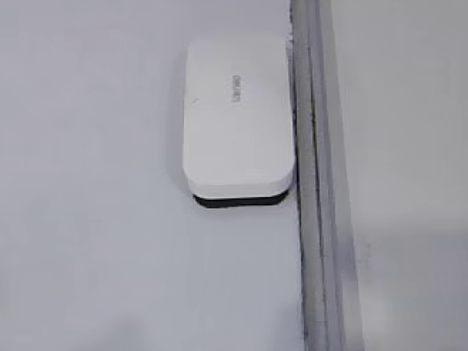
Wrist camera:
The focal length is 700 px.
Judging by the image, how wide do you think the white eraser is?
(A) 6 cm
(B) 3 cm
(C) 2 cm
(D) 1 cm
(A) 6 cm
